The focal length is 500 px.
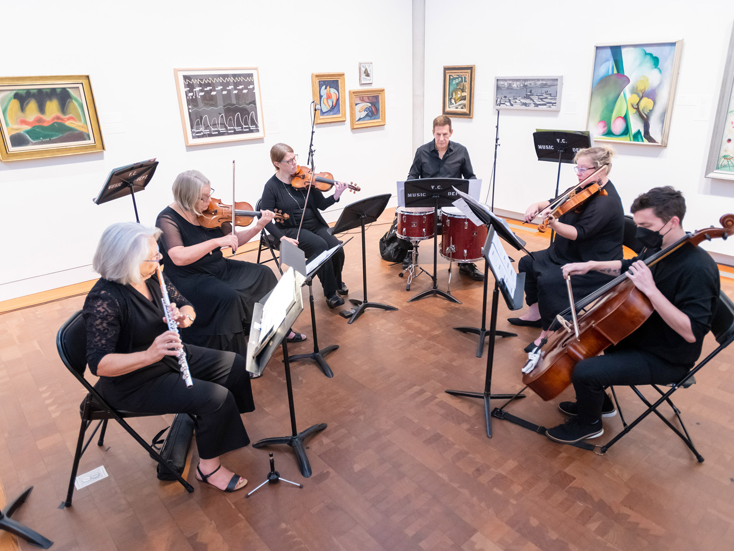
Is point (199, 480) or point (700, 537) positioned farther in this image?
point (199, 480)

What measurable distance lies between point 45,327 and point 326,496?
10.7 ft

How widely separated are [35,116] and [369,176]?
423 cm

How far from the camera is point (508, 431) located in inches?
116

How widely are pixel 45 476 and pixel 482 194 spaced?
6084 mm

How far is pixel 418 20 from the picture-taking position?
7.35 metres

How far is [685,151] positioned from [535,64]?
2.10m

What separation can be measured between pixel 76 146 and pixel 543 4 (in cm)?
546

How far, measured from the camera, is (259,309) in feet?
8.25

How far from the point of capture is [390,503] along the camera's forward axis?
97.3 inches

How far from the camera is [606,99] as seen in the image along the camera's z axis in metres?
5.60

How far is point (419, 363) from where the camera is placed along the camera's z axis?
365 centimetres

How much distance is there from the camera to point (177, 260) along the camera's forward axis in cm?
333

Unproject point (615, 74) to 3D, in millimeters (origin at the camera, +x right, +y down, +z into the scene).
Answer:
(2746, -2223, 5475)

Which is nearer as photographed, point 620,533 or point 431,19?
point 620,533

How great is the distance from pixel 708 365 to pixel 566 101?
3.72 m

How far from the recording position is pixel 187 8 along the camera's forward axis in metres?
5.31

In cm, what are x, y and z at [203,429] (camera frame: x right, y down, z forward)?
(-81, 77, 250)

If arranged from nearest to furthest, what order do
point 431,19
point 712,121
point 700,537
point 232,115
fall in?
point 700,537
point 712,121
point 232,115
point 431,19

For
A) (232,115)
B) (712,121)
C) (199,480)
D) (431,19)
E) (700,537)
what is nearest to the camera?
(700,537)

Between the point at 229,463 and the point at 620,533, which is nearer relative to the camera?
the point at 620,533

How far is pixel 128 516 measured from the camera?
8.15 feet

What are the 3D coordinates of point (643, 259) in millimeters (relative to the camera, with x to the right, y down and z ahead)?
(1495, -85, 2673)
